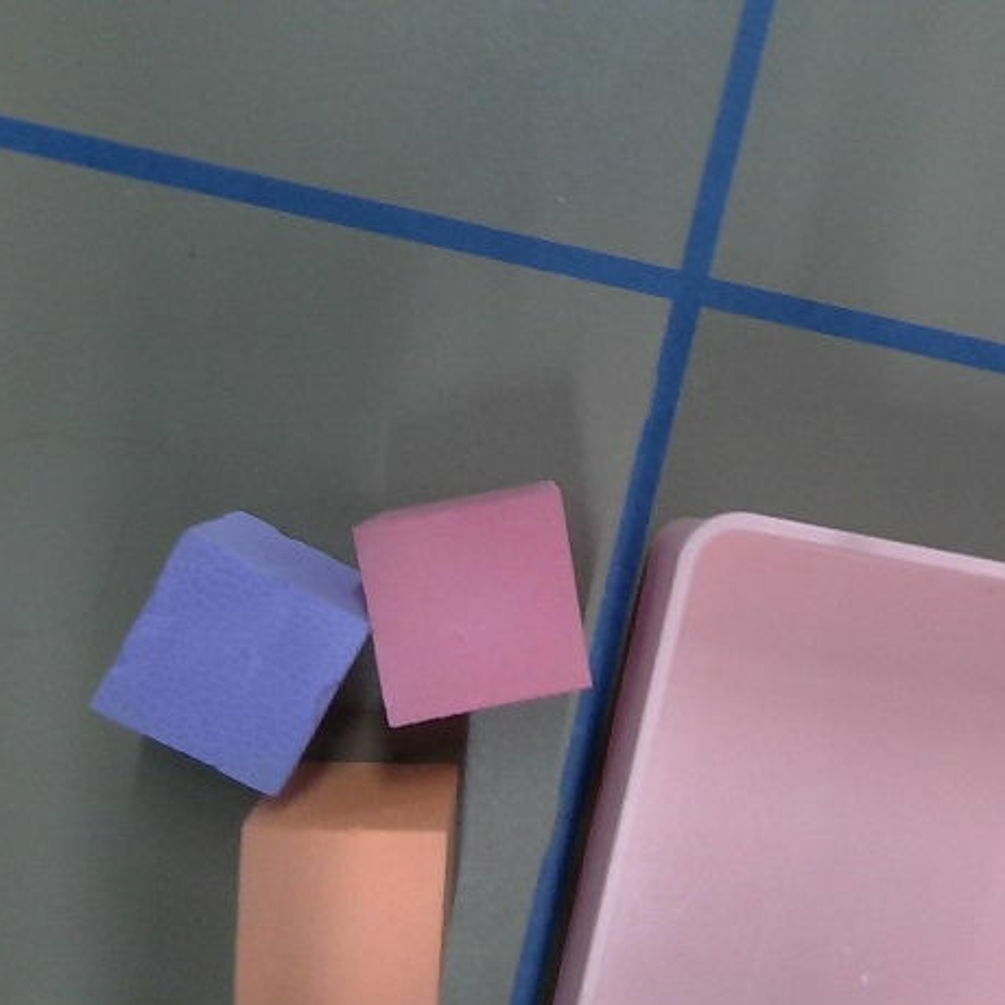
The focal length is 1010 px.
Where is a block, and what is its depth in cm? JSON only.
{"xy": [239, 649], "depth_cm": 28.9}
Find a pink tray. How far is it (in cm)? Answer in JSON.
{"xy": [933, 798], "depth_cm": 36.5}
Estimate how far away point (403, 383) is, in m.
0.342
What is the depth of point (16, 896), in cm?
35.2
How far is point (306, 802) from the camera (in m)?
0.319
